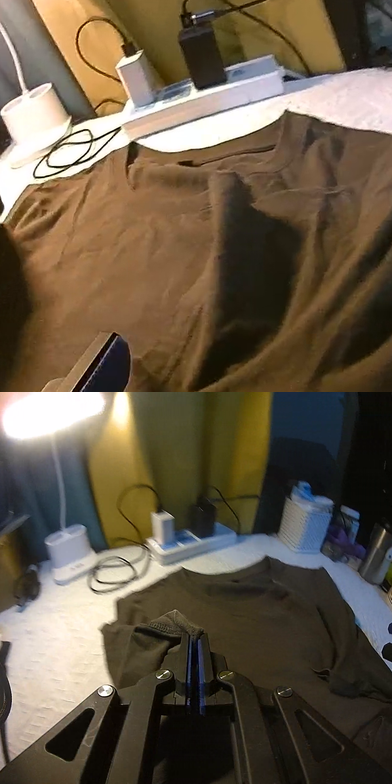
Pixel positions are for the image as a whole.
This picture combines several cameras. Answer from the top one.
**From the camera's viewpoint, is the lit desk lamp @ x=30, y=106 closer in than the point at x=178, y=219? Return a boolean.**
false

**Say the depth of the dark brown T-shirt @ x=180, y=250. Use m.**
0.273 m

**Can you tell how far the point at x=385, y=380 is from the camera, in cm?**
13.8 cm

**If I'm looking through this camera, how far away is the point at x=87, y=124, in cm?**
56.5 cm

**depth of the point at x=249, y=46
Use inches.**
18.1 in

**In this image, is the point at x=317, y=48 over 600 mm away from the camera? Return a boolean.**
false

